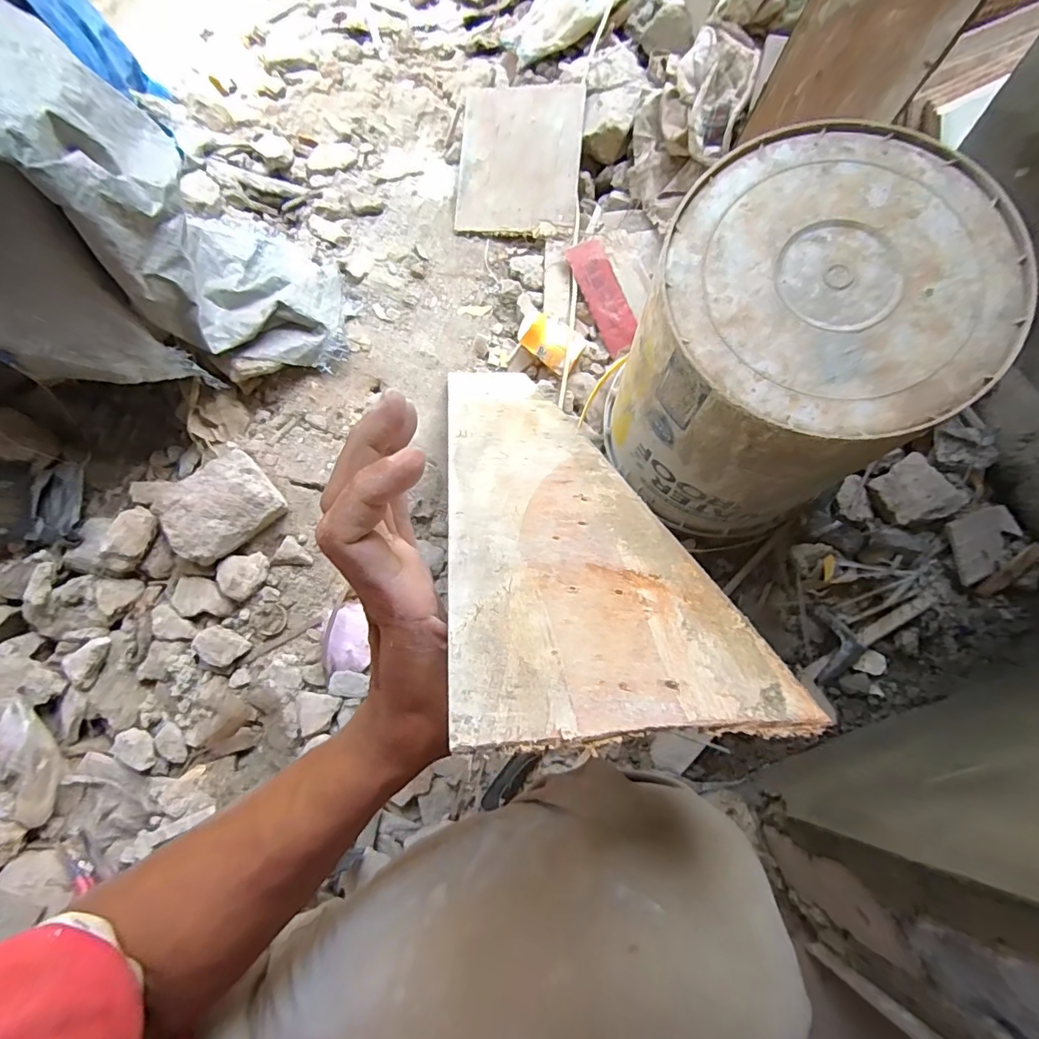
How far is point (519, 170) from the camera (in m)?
0.859
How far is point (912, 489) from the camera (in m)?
0.661
